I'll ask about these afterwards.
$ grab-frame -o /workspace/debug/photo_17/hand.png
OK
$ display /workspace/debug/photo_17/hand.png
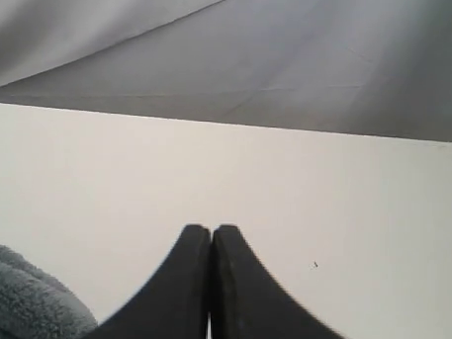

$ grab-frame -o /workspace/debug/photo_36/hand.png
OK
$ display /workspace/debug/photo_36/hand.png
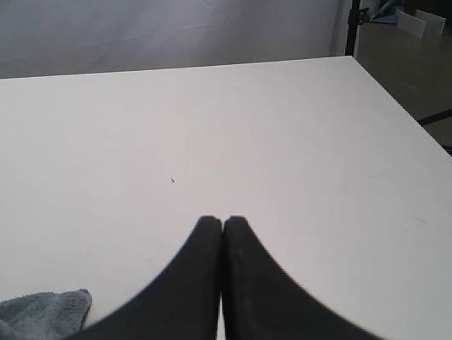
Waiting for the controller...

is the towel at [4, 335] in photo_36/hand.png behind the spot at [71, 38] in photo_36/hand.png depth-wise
nope
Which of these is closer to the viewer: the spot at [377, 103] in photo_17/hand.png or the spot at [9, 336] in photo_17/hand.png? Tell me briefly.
Going with the spot at [9, 336] in photo_17/hand.png.
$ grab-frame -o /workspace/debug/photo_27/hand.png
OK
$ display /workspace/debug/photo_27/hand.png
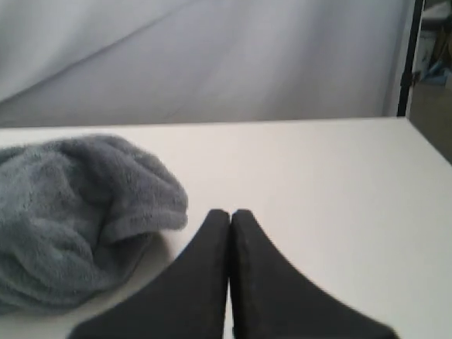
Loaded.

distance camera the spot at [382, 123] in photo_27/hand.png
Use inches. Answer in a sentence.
The depth is 27.7 in.
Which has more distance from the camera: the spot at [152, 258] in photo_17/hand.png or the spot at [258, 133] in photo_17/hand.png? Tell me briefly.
The spot at [258, 133] in photo_17/hand.png, I'd say.
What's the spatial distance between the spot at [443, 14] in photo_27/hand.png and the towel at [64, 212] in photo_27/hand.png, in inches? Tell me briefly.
Estimated: 139.9 in.
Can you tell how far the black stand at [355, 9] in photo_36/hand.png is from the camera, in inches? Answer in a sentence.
It's roughly 44.4 in from the lens.
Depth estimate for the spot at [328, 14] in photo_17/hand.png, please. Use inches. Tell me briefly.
Looks like 44.0 in.
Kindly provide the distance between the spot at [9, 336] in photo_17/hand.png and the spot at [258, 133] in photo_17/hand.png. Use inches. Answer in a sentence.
It's about 20.7 in.
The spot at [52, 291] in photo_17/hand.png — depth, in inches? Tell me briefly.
8.5 in.
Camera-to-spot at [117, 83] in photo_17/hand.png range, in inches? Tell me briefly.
Roughly 50.1 in.
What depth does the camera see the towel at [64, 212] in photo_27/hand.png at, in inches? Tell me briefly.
Roughly 13.3 in.
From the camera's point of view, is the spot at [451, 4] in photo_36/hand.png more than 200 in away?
nope
